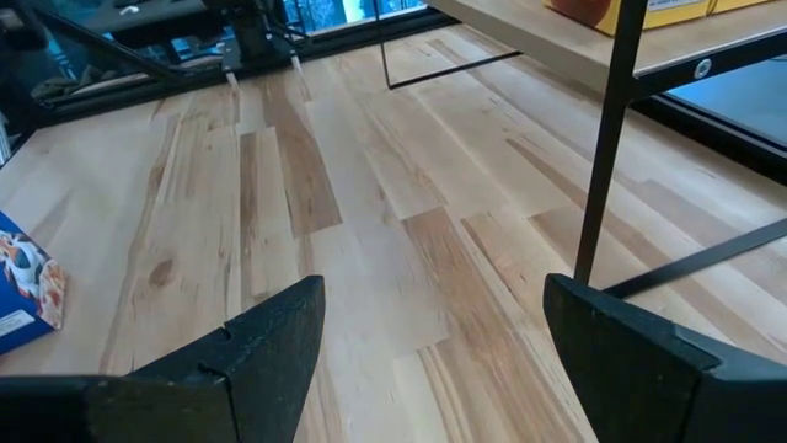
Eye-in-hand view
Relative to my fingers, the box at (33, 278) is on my left.
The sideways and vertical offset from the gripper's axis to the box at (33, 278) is 28.1 centimeters to the left and 8.5 centimeters down.
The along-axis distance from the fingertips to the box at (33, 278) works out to 16.1 centimeters.
